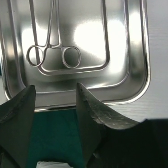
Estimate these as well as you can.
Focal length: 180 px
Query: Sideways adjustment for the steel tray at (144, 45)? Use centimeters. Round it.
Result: 9 centimeters right.
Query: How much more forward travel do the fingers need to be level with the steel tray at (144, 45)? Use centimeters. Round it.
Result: 5 centimeters.
